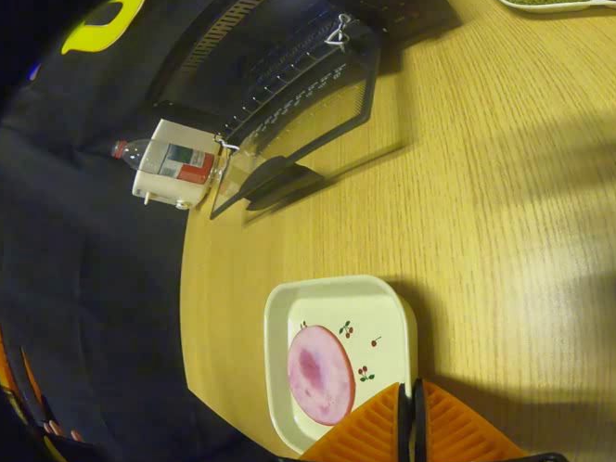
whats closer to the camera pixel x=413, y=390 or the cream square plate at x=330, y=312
Pixel x=413, y=390, by the look of it.
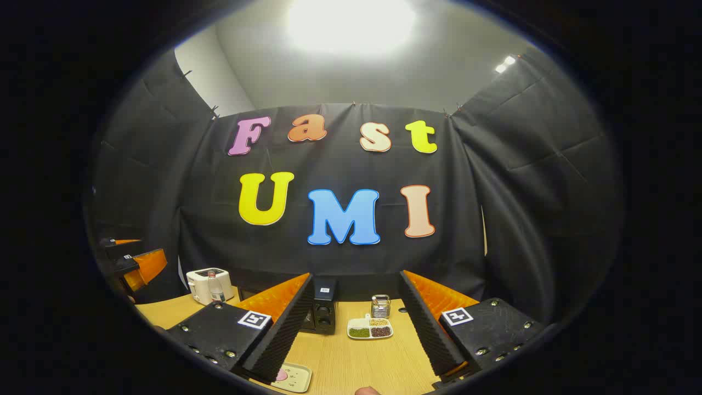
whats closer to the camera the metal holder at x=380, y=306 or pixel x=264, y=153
The metal holder at x=380, y=306, by the look of it.
